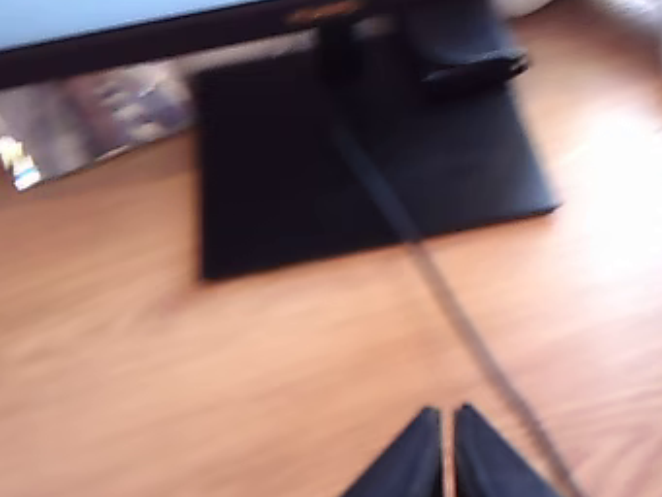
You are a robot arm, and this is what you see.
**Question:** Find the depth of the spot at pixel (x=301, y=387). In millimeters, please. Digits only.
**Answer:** 389

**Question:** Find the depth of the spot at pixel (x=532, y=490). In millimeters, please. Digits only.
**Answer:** 101

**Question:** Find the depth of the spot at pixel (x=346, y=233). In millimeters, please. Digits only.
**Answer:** 443

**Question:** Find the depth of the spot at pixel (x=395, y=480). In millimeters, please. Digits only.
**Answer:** 106

